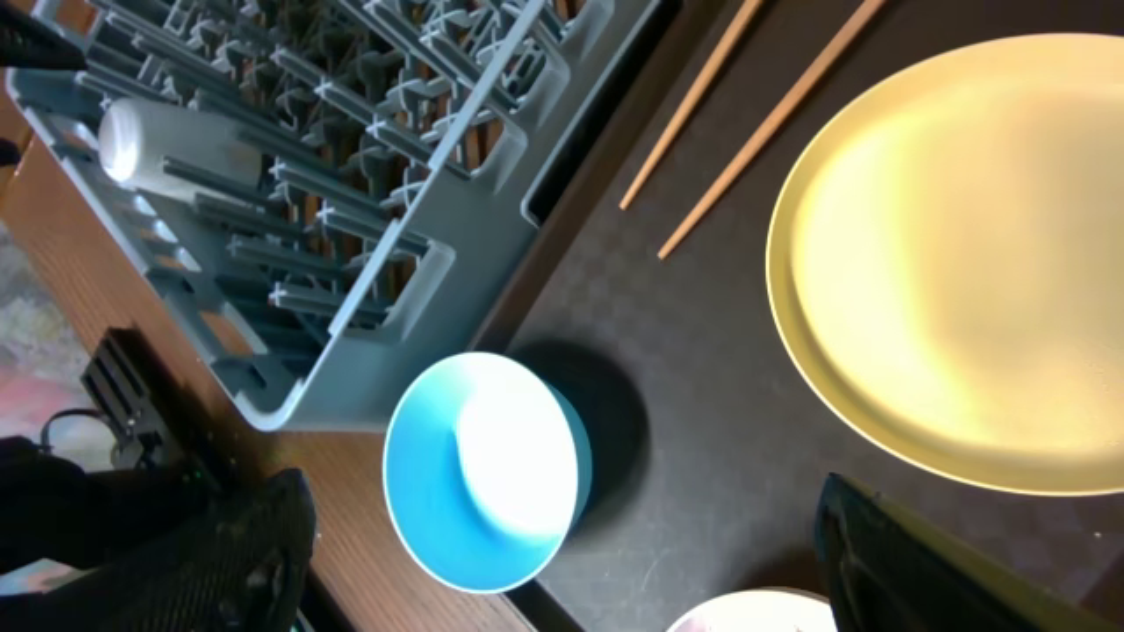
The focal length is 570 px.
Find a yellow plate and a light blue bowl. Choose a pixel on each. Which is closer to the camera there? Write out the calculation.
Yellow plate: pixel (945, 253), depth ≈ 25.0 cm
Light blue bowl: pixel (485, 450), depth ≈ 33.7 cm
Depths: 25.0 < 33.7
Closer to the camera: yellow plate
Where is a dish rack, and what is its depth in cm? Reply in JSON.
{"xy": [408, 102], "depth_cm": 38.3}
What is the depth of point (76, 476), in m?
0.351
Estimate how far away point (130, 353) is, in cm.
49.9
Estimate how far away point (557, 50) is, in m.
0.272
